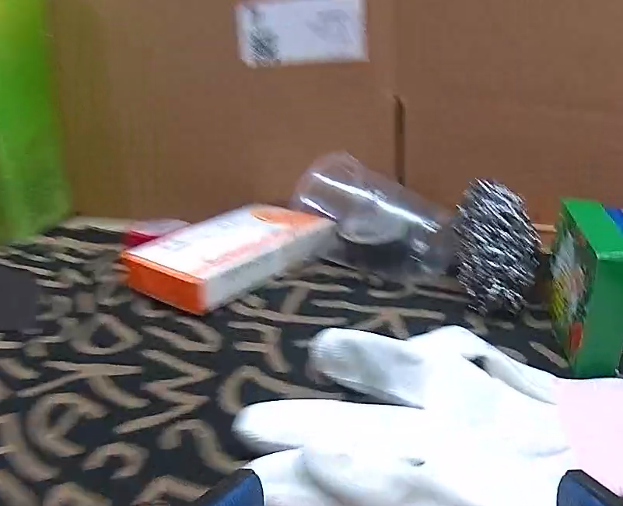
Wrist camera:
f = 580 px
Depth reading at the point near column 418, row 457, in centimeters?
Approximately 15.9 cm.
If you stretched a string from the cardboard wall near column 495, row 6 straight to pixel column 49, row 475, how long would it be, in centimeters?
Approximately 31.5 cm.
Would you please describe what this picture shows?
Various items, including white gloves, an orange and white box, a clear plastic container and a silvery scrubber-like object, lie on a black cloth with tan lettering in front of brown cardboard.
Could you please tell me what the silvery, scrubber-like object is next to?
It is between the clear plastic container and the green box.
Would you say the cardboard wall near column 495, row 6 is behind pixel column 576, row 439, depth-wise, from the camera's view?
Yes.
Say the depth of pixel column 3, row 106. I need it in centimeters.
Approximately 38.3 cm.
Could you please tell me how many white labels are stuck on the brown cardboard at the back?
There is one white label on the cardboard.
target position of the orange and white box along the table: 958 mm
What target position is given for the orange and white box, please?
958 mm
